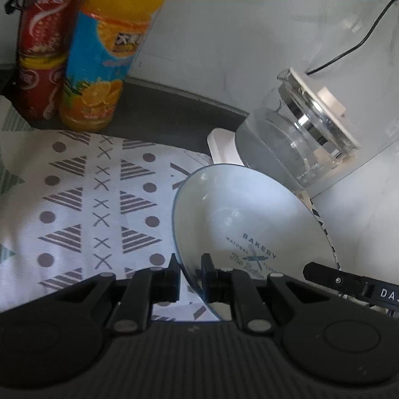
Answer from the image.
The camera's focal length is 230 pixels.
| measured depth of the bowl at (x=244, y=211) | 21.8 centimeters |
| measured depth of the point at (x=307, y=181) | 30.0 centimeters |
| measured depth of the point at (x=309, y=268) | 18.8 centimeters |
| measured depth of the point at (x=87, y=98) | 22.4 centimeters |
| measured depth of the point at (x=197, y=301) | 24.5 centimeters |
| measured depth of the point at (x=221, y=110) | 40.1 centimeters |
